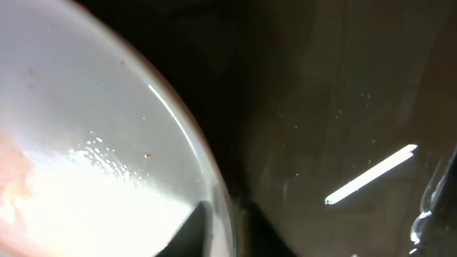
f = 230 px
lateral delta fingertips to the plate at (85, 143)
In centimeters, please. 6.2 cm to the left
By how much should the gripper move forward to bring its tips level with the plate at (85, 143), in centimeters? 1.7 cm
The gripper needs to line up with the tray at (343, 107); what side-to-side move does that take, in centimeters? 4.0 cm to the right
